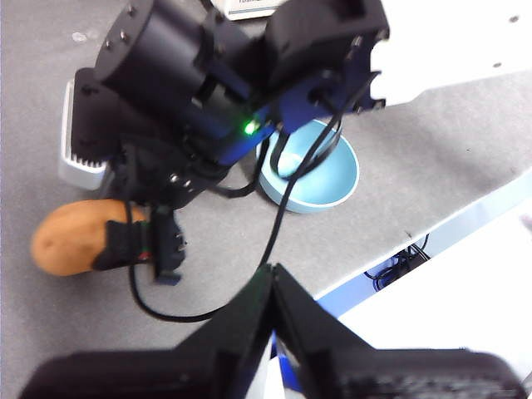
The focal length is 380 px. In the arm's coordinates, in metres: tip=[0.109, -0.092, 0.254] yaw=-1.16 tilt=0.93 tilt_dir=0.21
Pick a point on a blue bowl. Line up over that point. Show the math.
Blue bowl: at (331, 183)
Spot straight below the gripper: (201, 380)
Error right in the image ≈ 0.131 m
Error up in the image ≈ 0.210 m
Image right, in the arm's axes = (cos(yaw), sin(yaw)) = (cos(-1.16), sin(-1.16)) = (0.399, -0.917)
Image up, in the arm's axes = (-sin(yaw), cos(yaw)) = (0.917, 0.399)
Move = error right * image right + error up * image up = 0.131 * (0.399, -0.917) + 0.210 * (0.917, 0.399) = (0.245, -0.036) m
Target = tip + move = (0.109, -0.092) + (0.245, -0.036) = (0.354, -0.128) m
Length of the move = sqrt(0.245^2 + (-0.036)^2) = 0.248 m
Lined up already (within 0.02 m)? 0.248 >= 0.02, so no
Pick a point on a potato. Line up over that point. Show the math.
Potato: at (69, 238)
Spot straight below the gripper: (201, 380)
Error right in the image ≈ -0.121 m
Error up in the image ≈ 0.096 m
Image right, in the arm's axes = (cos(yaw), sin(yaw)) = (cos(-1.16), sin(-1.16)) = (0.399, -0.917)
Image up, in the arm's axes = (-sin(yaw), cos(yaw)) = (0.917, 0.399)
Move = error right * image right + error up * image up = -0.121 * (0.399, -0.917) + 0.096 * (0.917, 0.399) = (0.040, 0.149) m
Target = tip + move = (0.109, -0.092) + (0.040, 0.149) = (0.149, 0.057) m
Length of the move = sqrt(0.040^2 + 0.149^2) = 0.154 m
Lined up already (within 0.02 m)? 0.154 >= 0.02, so no
